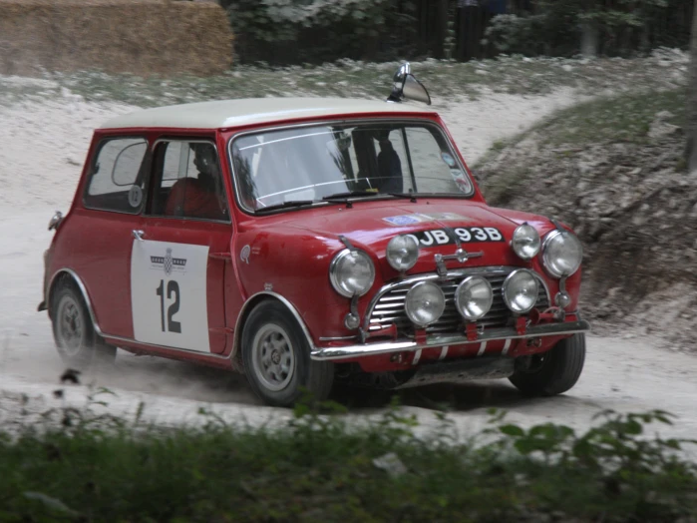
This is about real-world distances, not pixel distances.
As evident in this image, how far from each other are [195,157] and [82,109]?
23081 millimetres

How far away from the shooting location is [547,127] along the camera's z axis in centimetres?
2768

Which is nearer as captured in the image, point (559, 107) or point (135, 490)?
point (135, 490)

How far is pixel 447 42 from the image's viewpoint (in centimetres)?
5599

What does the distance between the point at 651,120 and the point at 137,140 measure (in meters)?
11.0

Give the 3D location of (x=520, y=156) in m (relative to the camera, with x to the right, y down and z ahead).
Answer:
(1.85, -1.13, 25.84)

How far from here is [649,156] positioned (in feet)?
74.9

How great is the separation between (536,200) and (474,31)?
113 feet

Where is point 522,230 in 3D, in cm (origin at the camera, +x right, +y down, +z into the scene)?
(93, -17, 1280)

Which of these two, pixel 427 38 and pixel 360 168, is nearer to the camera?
pixel 360 168

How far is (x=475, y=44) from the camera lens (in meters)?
57.2

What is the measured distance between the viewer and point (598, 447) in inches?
349

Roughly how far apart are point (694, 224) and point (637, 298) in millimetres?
832

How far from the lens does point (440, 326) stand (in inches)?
491

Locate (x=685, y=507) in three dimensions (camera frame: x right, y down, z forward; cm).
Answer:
(114, 83, 810)

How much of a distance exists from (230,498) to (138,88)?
32.6m

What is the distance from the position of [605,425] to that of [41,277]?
15099mm

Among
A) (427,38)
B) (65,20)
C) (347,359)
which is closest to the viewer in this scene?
(347,359)

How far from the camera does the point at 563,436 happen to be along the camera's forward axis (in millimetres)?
9083

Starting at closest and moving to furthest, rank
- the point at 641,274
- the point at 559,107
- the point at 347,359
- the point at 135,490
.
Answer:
the point at 135,490 → the point at 347,359 → the point at 641,274 → the point at 559,107

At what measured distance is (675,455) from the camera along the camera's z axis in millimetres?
9043

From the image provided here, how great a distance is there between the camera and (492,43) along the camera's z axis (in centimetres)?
5493

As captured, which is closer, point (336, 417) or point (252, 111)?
point (336, 417)
